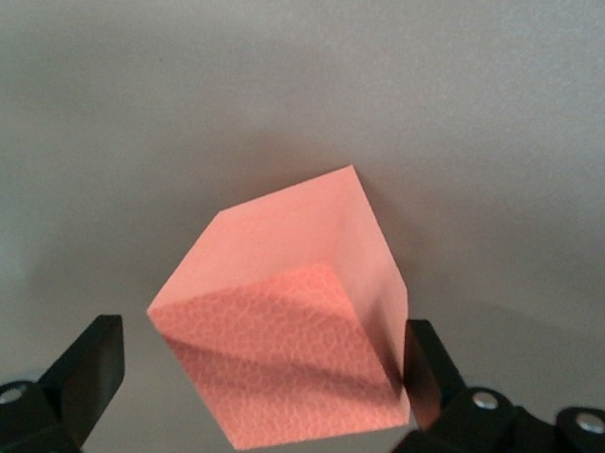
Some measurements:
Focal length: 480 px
the orange block at column 285, row 310 lateral position vs fingertips - right 0.8 cm
Tool tip up/down in camera frame to the orange block at column 285, row 310 - up
